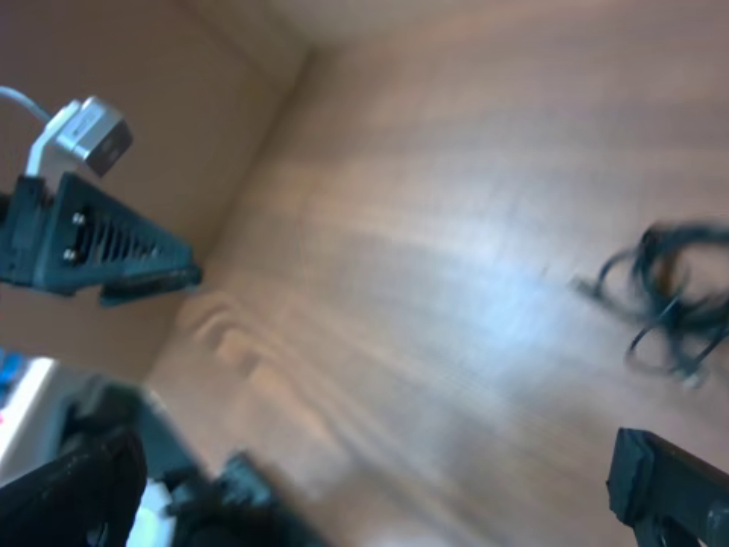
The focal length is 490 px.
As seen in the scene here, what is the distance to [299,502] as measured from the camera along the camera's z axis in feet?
1.937

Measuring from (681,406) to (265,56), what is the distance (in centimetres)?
96.2

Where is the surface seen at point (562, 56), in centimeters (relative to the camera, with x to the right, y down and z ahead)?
(23.9, -26.0, 57.8)

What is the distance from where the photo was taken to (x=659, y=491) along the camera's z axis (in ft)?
0.262

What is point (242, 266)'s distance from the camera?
0.902 metres

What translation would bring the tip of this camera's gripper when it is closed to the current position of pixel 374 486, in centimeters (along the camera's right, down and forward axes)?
(0.7, 19.4, 43.2)

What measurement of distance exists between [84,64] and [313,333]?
1.996 feet

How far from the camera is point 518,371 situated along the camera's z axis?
46.4 centimetres

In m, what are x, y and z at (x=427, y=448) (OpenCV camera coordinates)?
(0.065, 0.179, 0.499)

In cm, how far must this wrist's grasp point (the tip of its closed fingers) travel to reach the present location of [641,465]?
4.7

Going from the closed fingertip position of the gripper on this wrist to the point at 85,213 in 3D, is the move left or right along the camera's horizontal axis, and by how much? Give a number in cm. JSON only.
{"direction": "left", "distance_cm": 16.3}

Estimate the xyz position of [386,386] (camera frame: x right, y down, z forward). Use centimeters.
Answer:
(2.6, 13.0, 56.8)

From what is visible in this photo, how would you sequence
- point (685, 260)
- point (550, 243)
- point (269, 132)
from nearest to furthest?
point (685, 260) → point (550, 243) → point (269, 132)

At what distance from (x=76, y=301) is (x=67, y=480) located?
94.9 cm

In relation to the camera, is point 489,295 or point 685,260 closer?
point 685,260

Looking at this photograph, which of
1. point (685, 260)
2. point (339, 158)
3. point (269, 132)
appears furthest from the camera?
point (269, 132)

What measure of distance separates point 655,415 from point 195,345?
755mm

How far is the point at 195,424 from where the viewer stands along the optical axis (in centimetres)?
80.8

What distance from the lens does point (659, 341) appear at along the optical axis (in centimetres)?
39.0

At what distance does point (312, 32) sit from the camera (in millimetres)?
1016

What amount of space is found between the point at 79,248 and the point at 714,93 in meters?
0.530

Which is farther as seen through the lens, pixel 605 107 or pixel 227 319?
pixel 227 319

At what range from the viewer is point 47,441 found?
55.74 inches

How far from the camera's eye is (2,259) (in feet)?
0.911

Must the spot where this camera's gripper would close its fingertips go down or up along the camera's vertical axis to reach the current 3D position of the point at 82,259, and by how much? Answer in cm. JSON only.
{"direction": "up", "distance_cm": 4.3}

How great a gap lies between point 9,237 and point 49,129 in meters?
0.081

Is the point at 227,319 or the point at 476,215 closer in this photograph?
the point at 476,215
